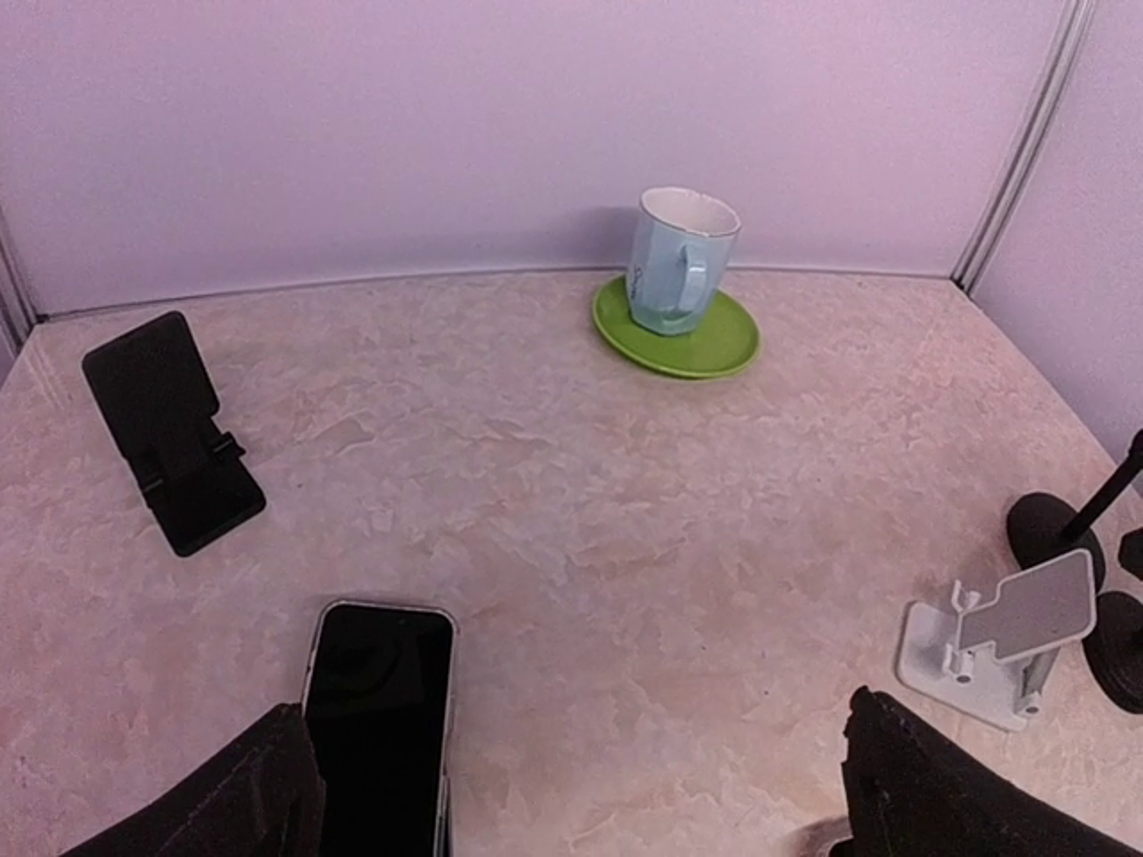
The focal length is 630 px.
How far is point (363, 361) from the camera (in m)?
0.475
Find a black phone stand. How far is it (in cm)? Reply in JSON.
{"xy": [149, 379], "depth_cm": 29.9}
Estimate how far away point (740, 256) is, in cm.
68.9
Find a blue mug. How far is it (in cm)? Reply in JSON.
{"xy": [665, 245], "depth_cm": 46.8}
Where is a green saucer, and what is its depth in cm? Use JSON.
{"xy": [720, 349], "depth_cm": 53.6}
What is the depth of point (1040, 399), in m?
0.591
